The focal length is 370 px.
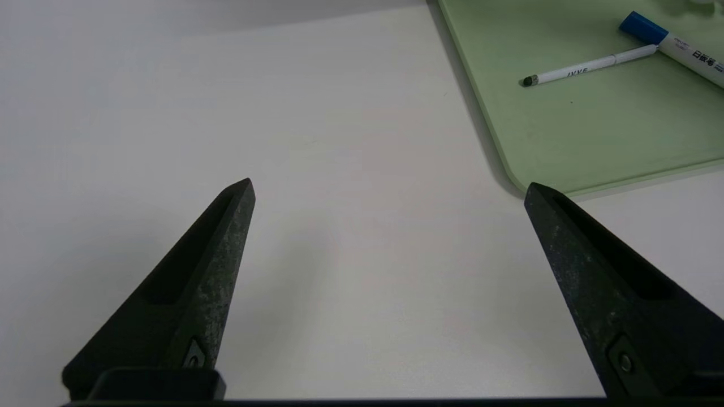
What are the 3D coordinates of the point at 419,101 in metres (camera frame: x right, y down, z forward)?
(0.051, -0.091, 0.317)

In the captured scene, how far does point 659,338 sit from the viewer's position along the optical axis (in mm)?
69

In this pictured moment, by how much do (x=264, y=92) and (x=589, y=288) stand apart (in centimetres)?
28.9

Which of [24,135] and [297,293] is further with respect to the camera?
[24,135]

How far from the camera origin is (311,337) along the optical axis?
24.9 centimetres

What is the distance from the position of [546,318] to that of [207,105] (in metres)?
0.32

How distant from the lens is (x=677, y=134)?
0.31 meters

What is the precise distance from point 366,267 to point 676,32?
38.4cm

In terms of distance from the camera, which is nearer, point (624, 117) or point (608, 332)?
point (608, 332)

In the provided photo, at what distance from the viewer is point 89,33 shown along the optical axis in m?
0.33

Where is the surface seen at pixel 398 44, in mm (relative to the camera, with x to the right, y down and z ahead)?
(35, -150, 338)

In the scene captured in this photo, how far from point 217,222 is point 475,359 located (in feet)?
0.70

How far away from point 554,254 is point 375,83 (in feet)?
0.82

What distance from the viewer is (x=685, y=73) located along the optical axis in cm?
33.7

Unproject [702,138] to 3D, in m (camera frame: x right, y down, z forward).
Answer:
(0.296, -0.058, 0.314)

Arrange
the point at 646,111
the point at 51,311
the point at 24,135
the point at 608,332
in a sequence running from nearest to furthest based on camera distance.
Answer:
the point at 608,332
the point at 51,311
the point at 24,135
the point at 646,111

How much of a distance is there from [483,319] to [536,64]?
238 mm

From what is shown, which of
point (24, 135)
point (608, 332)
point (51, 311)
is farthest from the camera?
point (24, 135)

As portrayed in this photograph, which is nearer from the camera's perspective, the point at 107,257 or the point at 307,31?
the point at 107,257

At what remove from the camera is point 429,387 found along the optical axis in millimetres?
240

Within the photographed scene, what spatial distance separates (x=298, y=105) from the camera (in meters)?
0.31

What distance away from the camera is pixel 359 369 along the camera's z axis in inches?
9.55

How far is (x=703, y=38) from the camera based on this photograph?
1.158 feet
